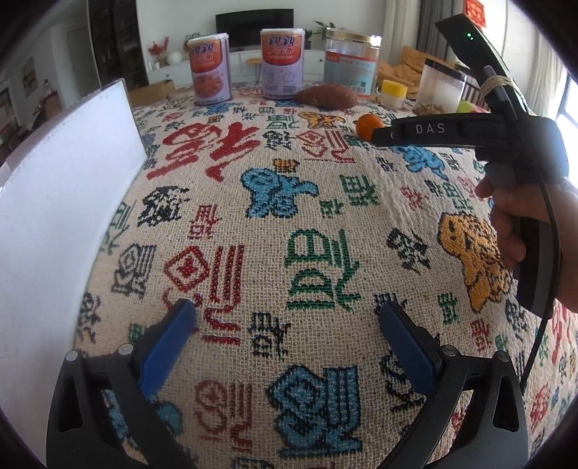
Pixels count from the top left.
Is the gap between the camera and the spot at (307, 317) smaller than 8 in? Yes
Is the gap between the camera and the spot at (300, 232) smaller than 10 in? Yes
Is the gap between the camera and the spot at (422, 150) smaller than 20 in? Yes
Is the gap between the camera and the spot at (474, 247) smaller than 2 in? No
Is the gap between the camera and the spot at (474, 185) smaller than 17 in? Yes
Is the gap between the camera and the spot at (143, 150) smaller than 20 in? Yes
